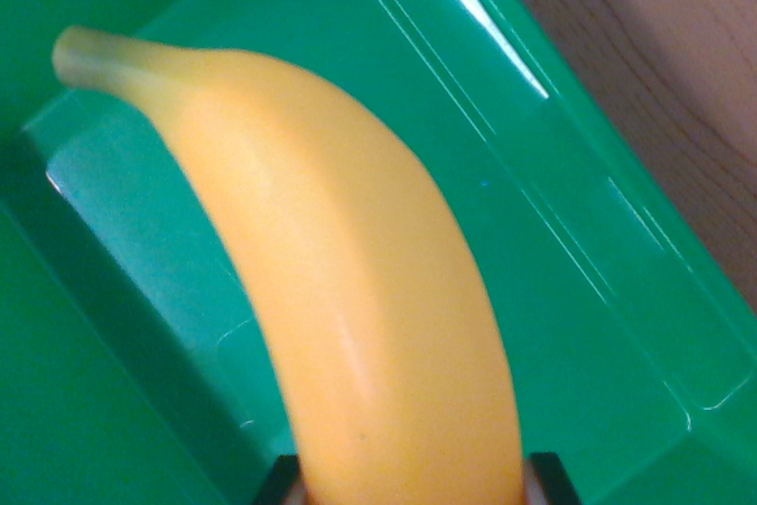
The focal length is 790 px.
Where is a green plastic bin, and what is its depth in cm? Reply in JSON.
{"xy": [140, 397], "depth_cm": 43.0}
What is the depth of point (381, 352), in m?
0.114
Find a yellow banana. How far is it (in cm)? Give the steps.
Pixel: (336, 227)
Endpoints: (248, 295), (434, 185)
Size in the image = √((434 - 248)² + (295 - 185)²) = 216 px
Physical size ≈ 3.5 cm
Distance = focal length · physical size / size in the image = 790 · 3.5 / 216 = 12.8 cm
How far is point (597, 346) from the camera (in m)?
0.417
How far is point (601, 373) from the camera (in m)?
0.417
